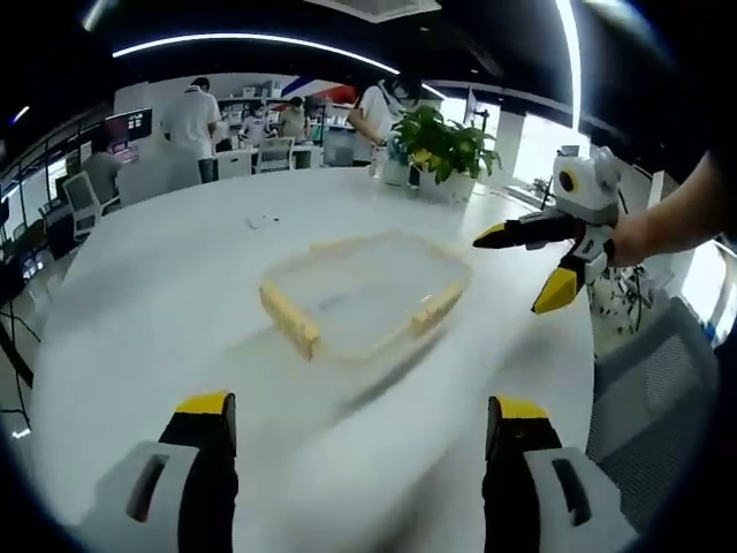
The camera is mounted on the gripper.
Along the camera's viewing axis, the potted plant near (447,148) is 65.6 centimetres out.
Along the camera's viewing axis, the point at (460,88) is 385.1 centimetres out.
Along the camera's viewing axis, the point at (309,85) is 380.8 centimetres out.
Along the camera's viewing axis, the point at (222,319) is 22.1 centimetres out.
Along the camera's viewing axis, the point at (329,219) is 48.4 centimetres out.
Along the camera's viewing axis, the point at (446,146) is 65.6 centimetres out.
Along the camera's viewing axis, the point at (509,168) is 397.4 centimetres out.
